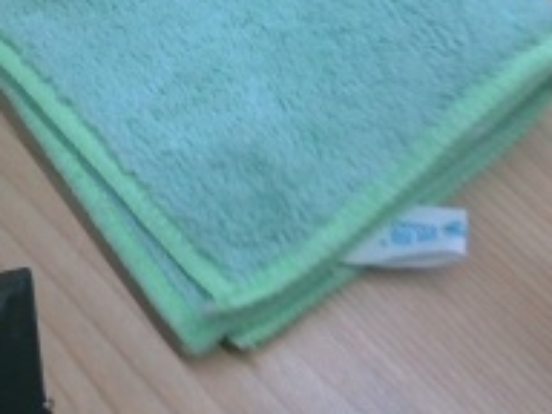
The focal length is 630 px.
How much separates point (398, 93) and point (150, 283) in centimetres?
7.6

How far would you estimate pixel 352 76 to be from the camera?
0.535 ft

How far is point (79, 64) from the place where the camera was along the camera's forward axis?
0.168m

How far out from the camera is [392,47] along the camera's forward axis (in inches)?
6.48

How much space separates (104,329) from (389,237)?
7.3 cm

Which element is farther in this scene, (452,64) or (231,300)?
(452,64)

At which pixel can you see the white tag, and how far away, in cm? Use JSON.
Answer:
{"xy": [415, 237], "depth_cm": 15.6}

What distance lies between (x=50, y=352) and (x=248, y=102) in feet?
0.257

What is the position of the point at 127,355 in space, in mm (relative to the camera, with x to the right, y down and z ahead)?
(-35, 35, 144)

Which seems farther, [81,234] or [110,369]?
[81,234]

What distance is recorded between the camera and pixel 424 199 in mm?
162

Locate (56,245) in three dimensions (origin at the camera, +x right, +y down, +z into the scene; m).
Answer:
(-0.057, 0.010, 0.160)

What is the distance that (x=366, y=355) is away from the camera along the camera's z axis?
14.5 centimetres

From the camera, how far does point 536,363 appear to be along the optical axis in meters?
0.145

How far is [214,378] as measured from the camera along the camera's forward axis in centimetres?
14.2

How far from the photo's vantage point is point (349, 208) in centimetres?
14.5

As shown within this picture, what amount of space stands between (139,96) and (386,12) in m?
0.068
